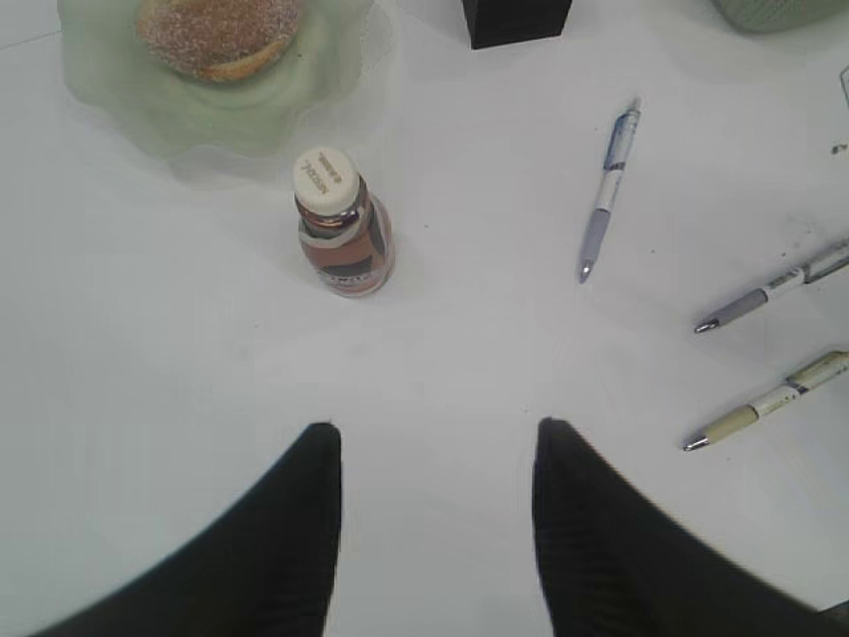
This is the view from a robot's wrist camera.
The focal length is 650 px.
> From the jaws, how far left or right is the grey pen near x=626, y=125?
[A] 5.7 inches to the right
[B] 5.7 inches to the left
A
> From the jaws, how far left or right is the bottle near x=346, y=228?
[A] 1.8 inches to the left
[B] 1.8 inches to the right
A
> What forward advance puts the fingertips level with the grey pen near x=626, y=125?
[A] 22.7 inches
[B] 15.8 inches
B
